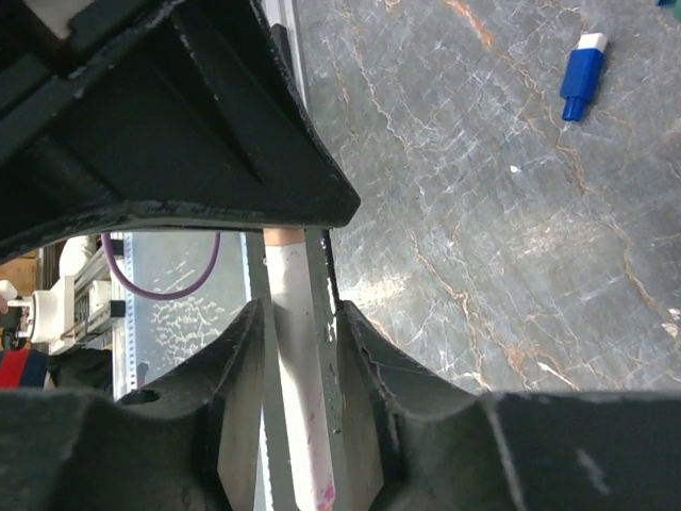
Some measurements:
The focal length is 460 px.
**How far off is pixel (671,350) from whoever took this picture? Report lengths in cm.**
21.3 centimetres

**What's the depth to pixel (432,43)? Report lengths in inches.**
12.6 inches

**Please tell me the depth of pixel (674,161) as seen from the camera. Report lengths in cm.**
21.7 centimetres

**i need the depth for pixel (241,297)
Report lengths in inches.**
18.7 inches

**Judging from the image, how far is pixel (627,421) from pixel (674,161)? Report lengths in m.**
0.229 metres

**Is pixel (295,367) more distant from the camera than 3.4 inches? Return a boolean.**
true

